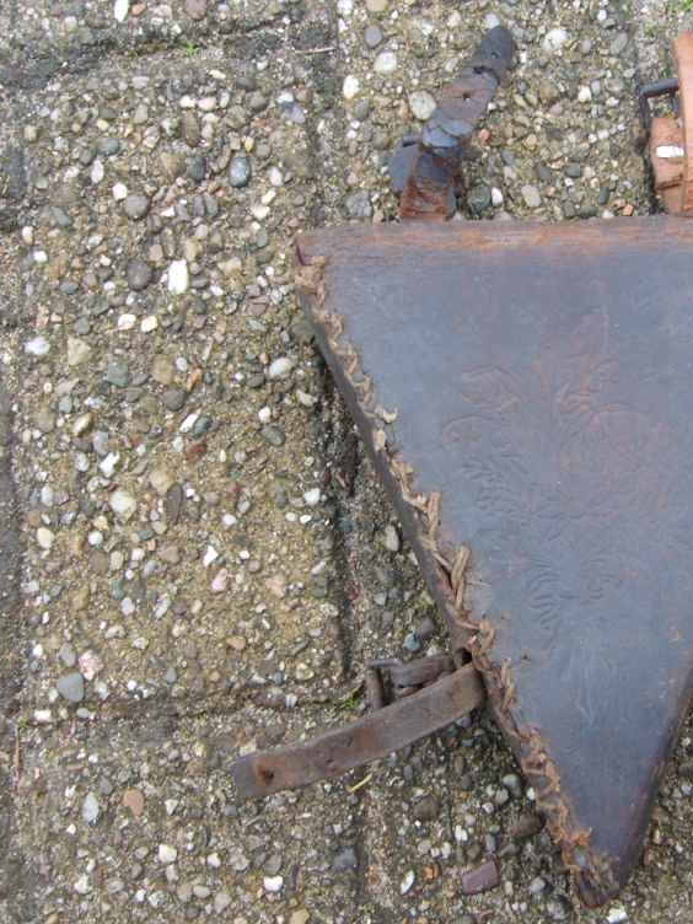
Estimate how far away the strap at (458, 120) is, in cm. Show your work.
Edges: (496, 25), (418, 220)
Real size: about 6.9 cm
Size in pixels = sqrt((496 - 418)^2 + (220 - 25)^2) = 210 px
Focal length: about 1270 px
Depth = focal length * real size / size in pixels = 1270 * 6.9 / 210 = 41.7 cm
